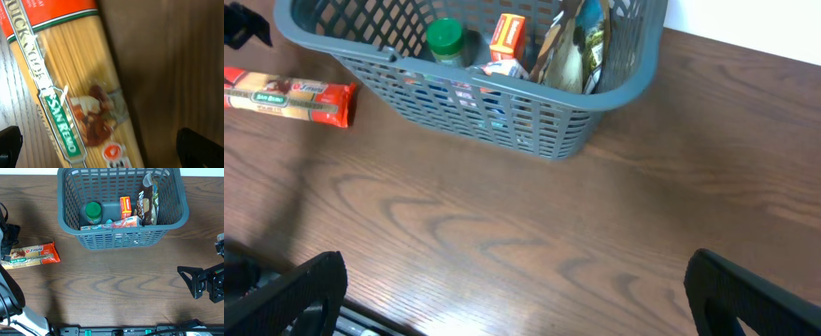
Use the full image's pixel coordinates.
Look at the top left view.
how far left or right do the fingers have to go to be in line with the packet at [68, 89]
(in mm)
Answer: left by 27
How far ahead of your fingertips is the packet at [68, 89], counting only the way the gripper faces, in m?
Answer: 0.055
